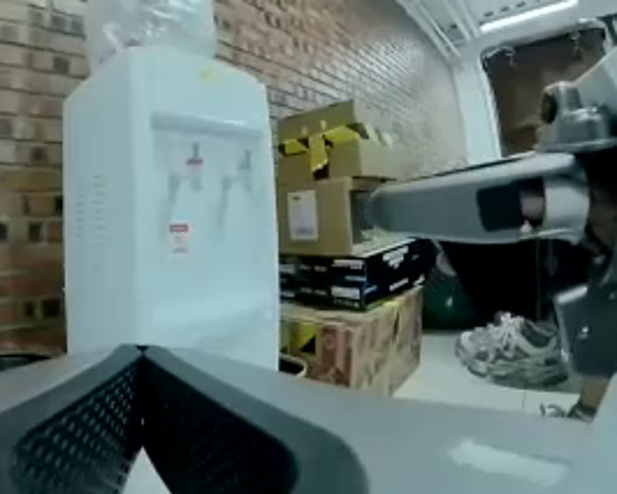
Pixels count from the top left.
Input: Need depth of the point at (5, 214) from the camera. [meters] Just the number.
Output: 0.53
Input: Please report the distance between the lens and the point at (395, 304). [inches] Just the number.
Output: 47
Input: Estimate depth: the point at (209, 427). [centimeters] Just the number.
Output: 8
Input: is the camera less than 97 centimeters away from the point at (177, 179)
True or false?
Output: True
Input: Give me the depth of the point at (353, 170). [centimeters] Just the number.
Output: 108
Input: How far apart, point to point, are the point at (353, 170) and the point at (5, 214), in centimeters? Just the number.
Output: 94
